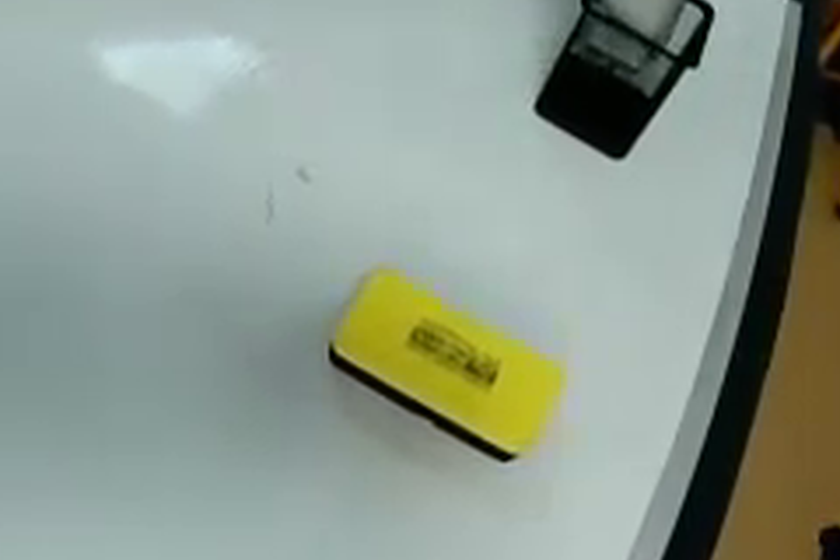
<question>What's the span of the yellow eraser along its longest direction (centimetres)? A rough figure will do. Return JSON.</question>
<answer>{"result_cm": 11}</answer>
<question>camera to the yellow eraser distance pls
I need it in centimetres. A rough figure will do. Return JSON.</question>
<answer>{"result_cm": 35}</answer>
